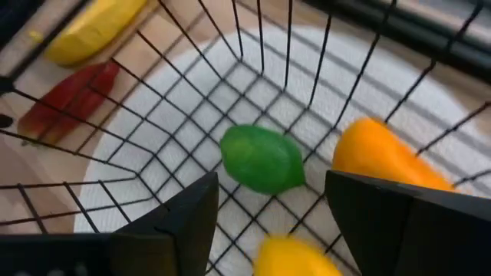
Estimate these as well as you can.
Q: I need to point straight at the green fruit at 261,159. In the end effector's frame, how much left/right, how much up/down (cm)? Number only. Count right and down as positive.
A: [-0.3, 2.2]
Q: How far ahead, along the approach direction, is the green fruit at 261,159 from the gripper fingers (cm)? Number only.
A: 6.7
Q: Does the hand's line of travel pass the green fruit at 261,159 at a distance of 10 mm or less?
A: no
